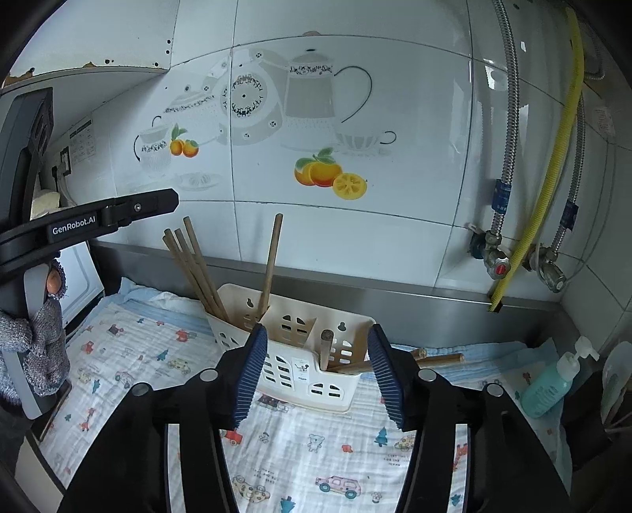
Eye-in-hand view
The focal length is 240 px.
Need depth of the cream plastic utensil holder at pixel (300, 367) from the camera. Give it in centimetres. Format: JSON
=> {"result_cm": 24.6}
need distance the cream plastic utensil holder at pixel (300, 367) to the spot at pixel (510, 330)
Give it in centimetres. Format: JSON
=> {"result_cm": 39.9}
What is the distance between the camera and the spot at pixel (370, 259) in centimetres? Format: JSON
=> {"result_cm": 36.4}
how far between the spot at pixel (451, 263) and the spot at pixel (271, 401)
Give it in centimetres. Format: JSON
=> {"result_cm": 34.2}
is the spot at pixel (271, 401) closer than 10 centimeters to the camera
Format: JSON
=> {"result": false}
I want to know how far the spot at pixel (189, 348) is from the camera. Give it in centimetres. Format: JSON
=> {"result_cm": 37.3}
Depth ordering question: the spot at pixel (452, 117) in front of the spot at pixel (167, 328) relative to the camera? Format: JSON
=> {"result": true}
